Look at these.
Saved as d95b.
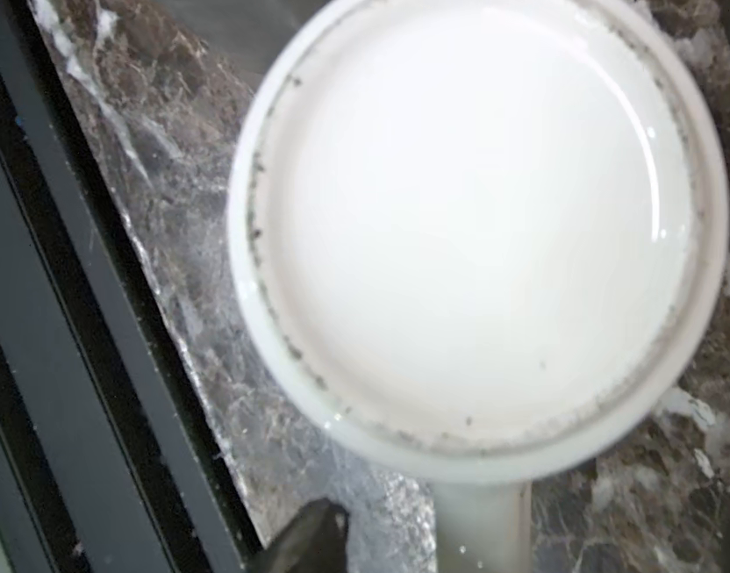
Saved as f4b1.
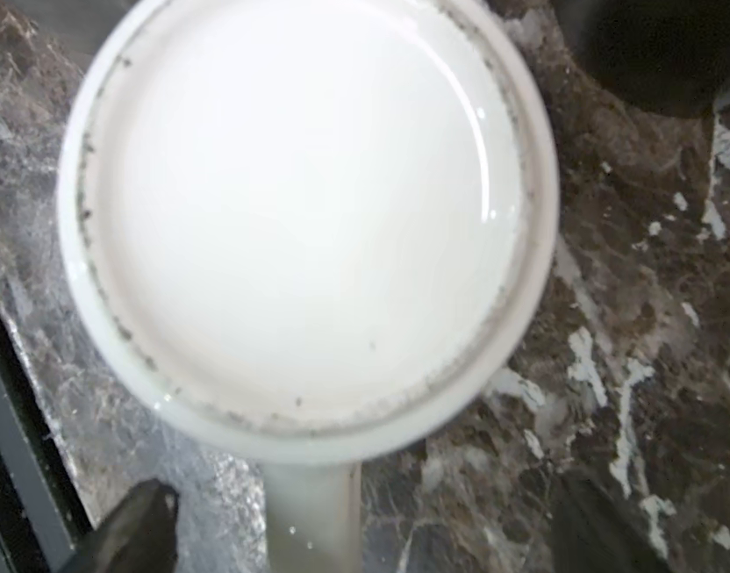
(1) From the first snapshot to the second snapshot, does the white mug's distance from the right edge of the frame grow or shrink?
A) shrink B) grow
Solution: B) grow
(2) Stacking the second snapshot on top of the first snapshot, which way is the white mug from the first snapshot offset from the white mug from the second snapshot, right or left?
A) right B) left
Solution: A) right
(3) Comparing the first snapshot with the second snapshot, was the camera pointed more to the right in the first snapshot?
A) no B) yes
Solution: A) no
